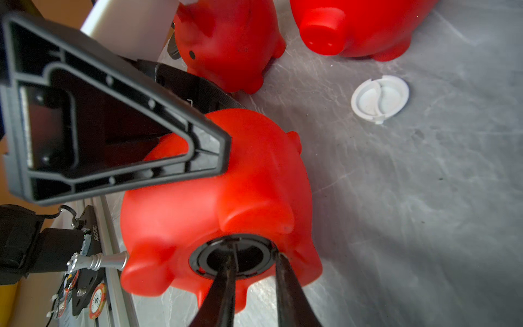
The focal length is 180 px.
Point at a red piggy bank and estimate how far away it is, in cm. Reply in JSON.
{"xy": [227, 36], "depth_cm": 16.8}
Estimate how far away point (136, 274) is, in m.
0.08
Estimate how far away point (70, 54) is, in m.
0.06
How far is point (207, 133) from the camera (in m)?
0.07
